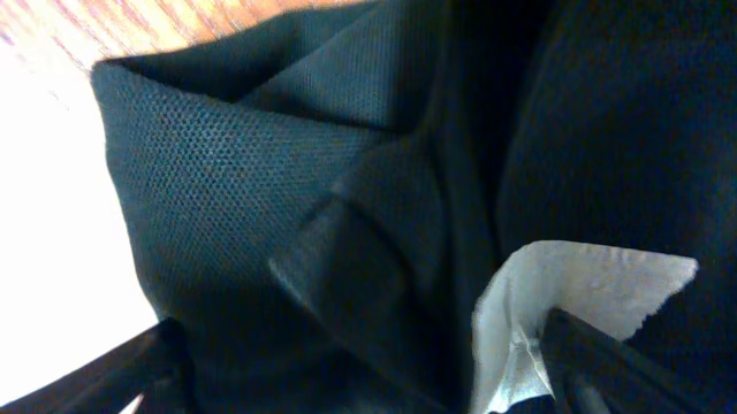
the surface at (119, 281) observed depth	10.1 cm
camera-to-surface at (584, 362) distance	7.4 cm
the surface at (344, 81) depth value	8.4 cm
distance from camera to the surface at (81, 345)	10.1 cm
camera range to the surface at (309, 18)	9.6 cm
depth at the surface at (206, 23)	9.5 cm
